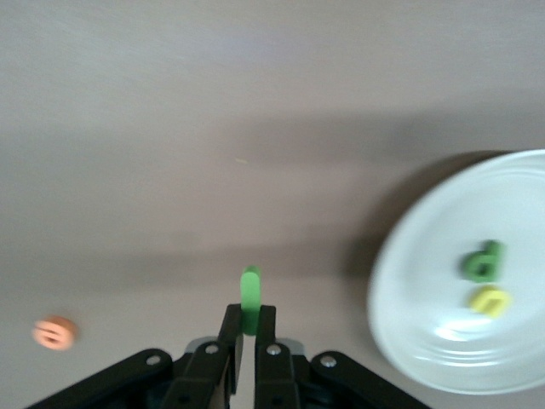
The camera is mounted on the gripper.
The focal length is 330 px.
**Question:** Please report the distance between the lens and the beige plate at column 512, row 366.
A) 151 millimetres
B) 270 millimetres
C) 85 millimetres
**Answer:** B

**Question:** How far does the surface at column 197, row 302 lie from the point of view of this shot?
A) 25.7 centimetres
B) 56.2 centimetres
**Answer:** A

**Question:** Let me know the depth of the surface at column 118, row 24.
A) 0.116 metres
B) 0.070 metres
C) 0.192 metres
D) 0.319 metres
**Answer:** C

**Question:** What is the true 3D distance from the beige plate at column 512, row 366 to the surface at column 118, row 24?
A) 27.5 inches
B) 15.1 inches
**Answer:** B

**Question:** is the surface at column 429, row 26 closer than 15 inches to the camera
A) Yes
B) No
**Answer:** A

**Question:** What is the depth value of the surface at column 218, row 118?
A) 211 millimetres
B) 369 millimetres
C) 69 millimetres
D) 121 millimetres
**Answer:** A

